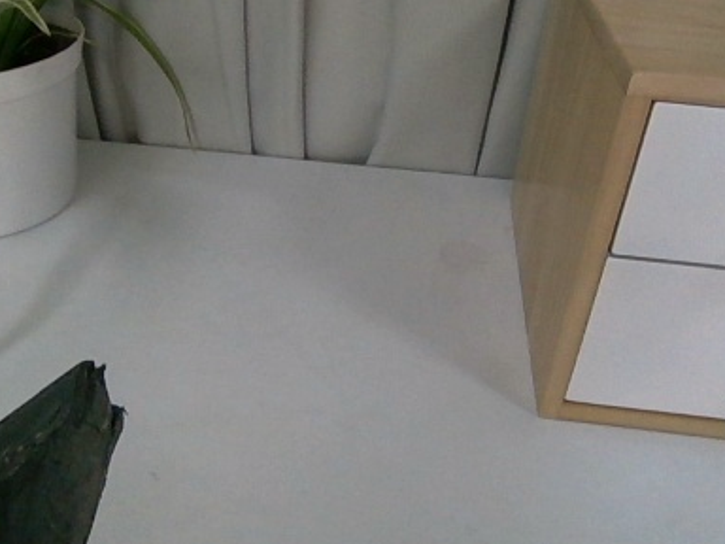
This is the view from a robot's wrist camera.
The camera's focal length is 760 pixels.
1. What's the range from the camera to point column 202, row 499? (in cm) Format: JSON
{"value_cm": 38.8}
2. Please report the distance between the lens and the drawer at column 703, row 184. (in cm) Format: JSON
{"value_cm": 34.7}
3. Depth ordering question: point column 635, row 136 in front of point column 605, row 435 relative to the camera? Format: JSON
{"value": true}
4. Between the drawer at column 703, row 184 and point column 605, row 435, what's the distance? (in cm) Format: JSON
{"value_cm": 16.0}
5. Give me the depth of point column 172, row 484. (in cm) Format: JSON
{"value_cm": 39.4}
